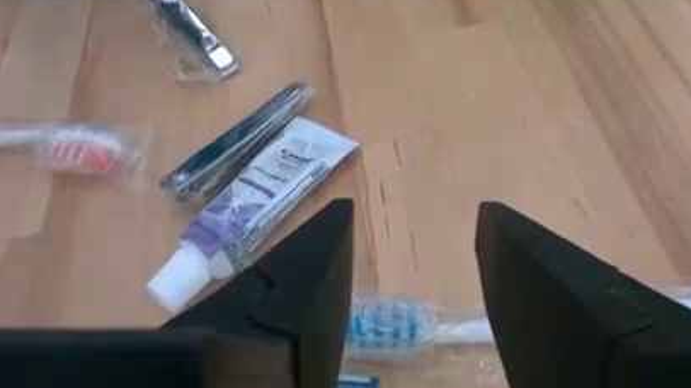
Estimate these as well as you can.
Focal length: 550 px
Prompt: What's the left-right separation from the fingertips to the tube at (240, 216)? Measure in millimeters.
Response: Left by 63 mm

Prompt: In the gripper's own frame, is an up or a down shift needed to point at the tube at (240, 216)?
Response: Down

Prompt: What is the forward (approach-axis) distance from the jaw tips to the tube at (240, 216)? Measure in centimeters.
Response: 9.6 cm

